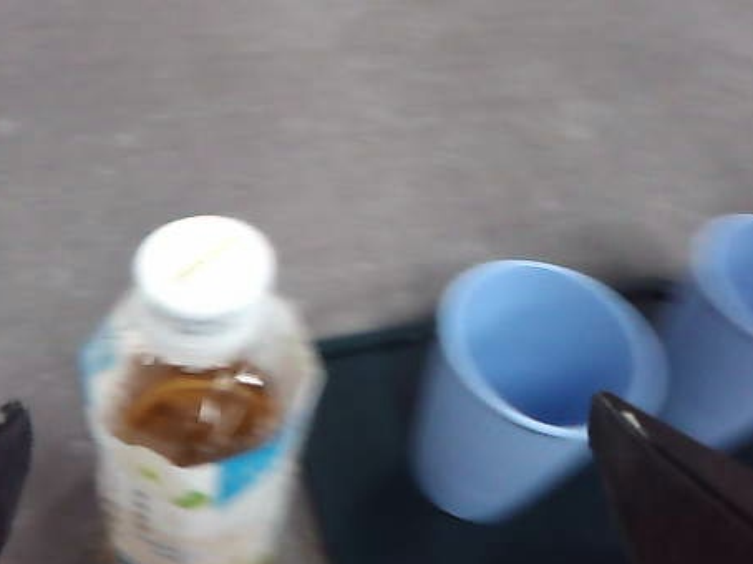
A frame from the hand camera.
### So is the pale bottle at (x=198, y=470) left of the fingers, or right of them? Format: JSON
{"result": "left"}

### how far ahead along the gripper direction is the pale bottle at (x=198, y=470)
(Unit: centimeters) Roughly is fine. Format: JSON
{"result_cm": 6}

